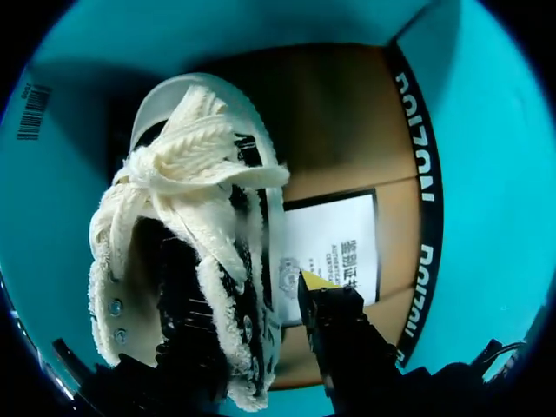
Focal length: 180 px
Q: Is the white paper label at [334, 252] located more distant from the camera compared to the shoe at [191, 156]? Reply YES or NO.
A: YES
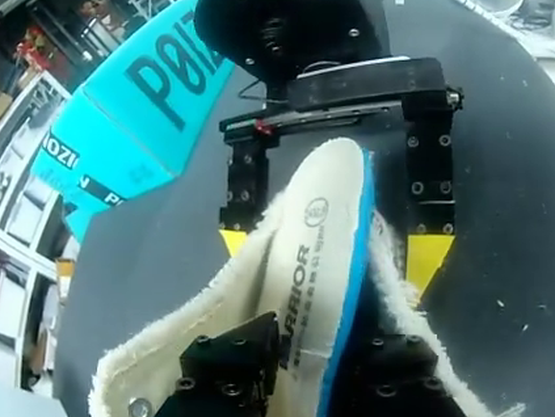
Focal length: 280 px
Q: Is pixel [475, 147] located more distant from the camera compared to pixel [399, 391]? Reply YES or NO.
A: YES
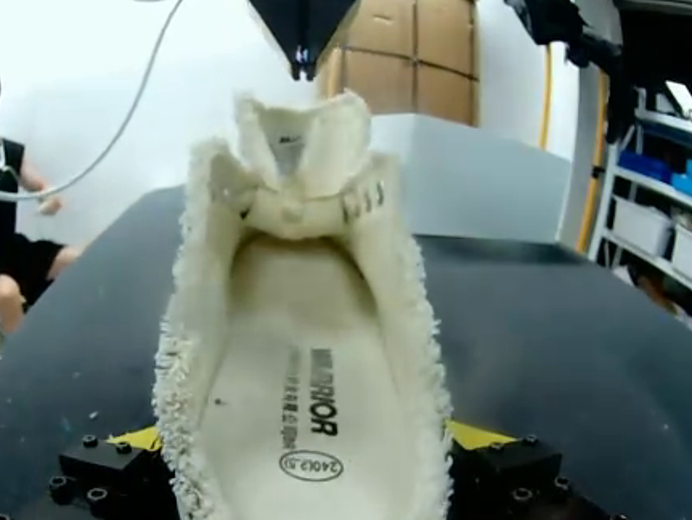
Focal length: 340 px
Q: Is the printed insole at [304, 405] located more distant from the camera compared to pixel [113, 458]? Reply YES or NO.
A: YES
